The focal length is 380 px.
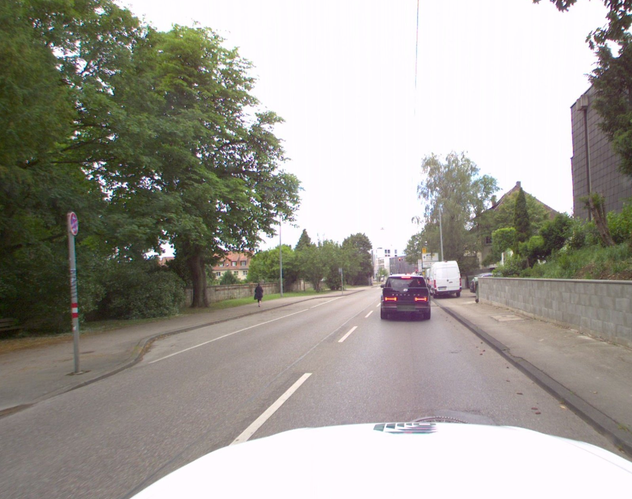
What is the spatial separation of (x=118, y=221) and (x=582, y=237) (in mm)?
18148

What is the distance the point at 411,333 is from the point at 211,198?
14.1 m

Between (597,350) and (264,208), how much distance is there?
23.2m

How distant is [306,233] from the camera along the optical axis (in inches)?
3073

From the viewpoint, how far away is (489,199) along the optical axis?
41936mm

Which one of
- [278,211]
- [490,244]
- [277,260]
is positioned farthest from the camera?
[277,260]

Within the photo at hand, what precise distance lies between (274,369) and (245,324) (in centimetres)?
962

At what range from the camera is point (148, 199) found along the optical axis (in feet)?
63.4

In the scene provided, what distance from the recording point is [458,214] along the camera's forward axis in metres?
38.3

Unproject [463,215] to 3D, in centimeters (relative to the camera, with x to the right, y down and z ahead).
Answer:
(1540, -356, 3805)

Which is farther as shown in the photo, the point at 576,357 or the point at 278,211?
the point at 278,211

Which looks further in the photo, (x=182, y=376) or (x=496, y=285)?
(x=496, y=285)

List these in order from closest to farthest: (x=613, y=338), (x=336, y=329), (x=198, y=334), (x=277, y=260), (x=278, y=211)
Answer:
(x=613, y=338), (x=336, y=329), (x=198, y=334), (x=278, y=211), (x=277, y=260)

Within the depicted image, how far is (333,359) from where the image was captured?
23.9ft

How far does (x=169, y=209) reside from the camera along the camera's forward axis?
699 inches

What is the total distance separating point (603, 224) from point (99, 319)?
2211 centimetres

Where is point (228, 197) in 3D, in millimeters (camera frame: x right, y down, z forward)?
(-4277, -2660, 22031)

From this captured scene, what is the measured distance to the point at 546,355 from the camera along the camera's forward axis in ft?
19.2

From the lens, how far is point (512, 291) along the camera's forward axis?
42.5ft

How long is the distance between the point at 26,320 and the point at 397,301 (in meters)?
13.1

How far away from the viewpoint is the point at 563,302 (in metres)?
8.42

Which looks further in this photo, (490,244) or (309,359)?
(490,244)

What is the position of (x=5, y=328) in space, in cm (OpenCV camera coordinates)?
(-1006, 271, 1535)
